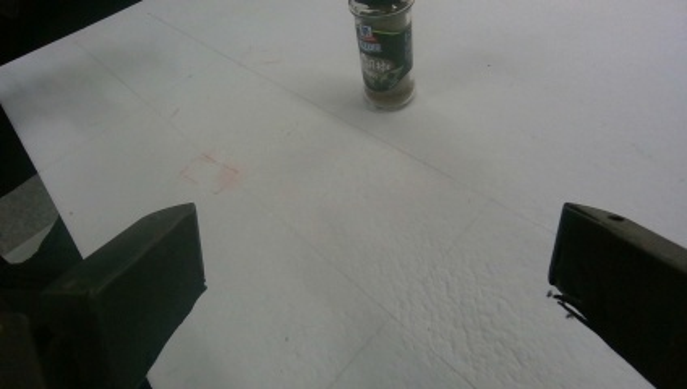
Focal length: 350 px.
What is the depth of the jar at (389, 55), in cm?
24.2
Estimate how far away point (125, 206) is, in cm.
25.9
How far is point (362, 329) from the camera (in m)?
0.18
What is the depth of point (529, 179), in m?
0.22
